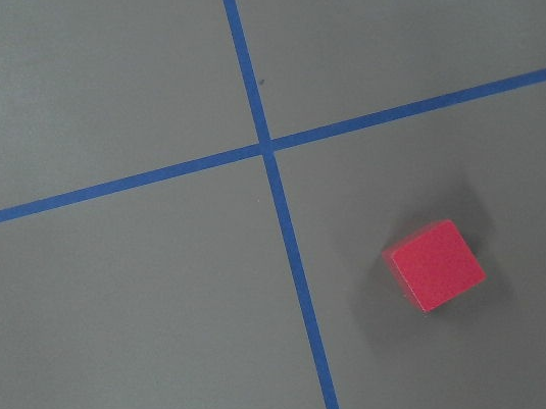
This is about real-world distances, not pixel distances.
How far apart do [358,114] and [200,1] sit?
0.168 meters

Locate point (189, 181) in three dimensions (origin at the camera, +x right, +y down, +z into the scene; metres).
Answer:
(-0.070, -0.020, 0.400)

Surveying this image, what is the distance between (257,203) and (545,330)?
0.831 feet

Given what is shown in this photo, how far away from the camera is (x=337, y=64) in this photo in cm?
39.8

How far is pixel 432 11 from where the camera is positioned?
1.296 ft

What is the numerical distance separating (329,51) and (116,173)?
0.680 feet

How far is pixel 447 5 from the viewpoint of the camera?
0.394m

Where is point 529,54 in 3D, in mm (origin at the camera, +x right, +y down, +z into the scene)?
(212, -125, 387)

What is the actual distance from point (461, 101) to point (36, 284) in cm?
38.8

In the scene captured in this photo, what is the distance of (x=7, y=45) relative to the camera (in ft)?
1.373

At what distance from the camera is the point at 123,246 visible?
1.315 ft

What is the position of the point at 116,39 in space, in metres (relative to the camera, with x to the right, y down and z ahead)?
(-0.135, -0.143, 0.412)

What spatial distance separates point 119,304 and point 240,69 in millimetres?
222

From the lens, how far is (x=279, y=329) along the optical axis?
38.8 centimetres

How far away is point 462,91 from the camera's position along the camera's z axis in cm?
38.9

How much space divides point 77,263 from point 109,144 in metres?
0.105

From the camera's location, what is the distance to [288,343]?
387mm

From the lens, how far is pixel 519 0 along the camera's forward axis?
39.0 centimetres
